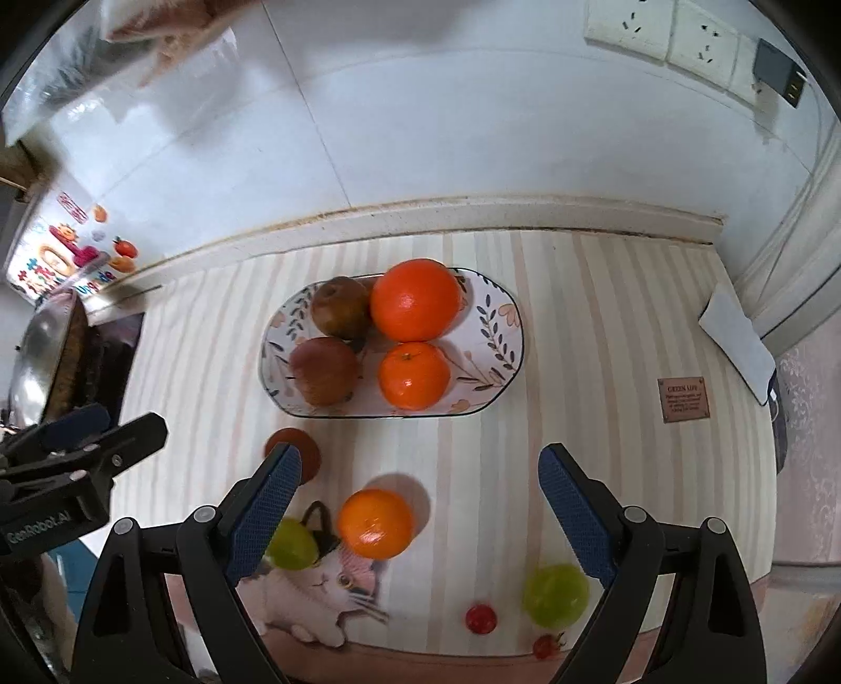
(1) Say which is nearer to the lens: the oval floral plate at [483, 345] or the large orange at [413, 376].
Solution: The large orange.
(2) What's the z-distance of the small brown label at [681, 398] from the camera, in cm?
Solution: 26.4 centimetres or so.
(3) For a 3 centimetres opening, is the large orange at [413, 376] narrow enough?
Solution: No
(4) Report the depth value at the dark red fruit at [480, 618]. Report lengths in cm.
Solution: The depth is 20.6 centimetres.
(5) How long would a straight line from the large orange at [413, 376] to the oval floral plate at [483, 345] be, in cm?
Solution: It's about 9.0 centimetres.
